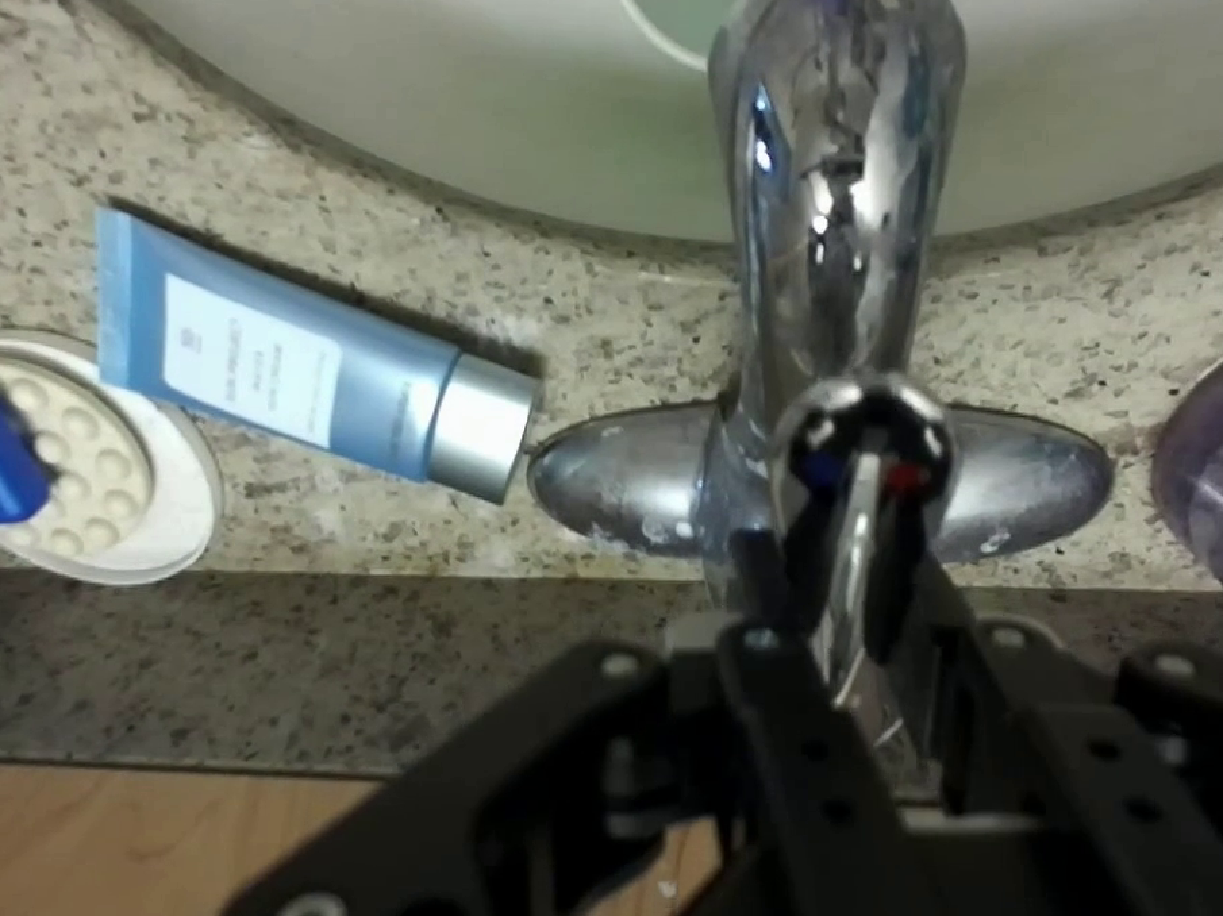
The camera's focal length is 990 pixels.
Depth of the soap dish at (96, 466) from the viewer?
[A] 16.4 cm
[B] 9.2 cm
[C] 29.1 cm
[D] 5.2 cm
[C] 29.1 cm
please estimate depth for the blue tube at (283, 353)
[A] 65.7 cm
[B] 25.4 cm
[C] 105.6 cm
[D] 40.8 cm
[B] 25.4 cm
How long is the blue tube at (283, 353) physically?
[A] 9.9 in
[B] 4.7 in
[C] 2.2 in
[B] 4.7 in
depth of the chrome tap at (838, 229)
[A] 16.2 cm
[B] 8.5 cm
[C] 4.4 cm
[A] 16.2 cm
